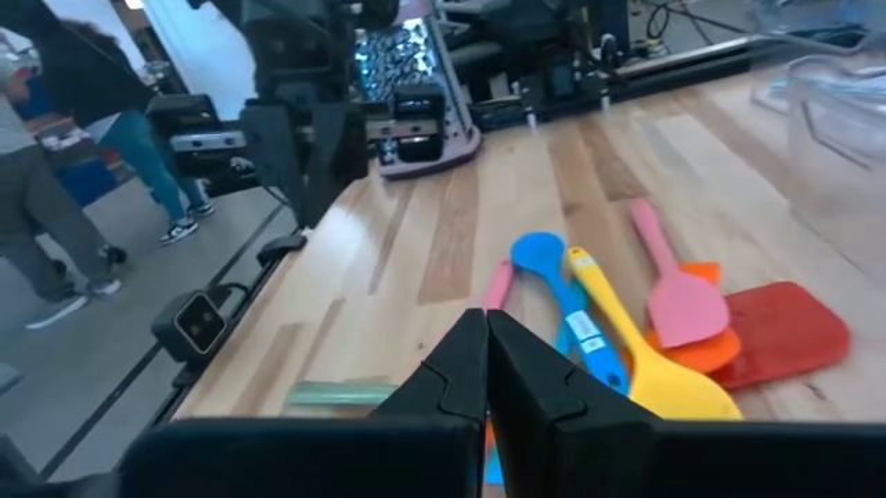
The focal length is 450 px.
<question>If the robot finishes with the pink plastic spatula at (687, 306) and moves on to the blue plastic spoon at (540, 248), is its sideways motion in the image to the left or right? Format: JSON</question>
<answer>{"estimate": "left"}</answer>
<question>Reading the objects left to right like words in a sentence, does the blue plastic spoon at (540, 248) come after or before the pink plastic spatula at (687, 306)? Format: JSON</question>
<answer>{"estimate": "before"}</answer>
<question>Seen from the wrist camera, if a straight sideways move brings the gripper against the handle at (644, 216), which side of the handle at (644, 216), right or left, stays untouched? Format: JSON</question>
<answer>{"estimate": "right"}</answer>
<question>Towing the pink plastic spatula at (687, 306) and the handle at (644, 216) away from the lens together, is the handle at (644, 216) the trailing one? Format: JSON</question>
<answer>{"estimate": "no"}</answer>
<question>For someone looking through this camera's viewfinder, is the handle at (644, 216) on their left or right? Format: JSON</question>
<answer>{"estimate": "right"}</answer>
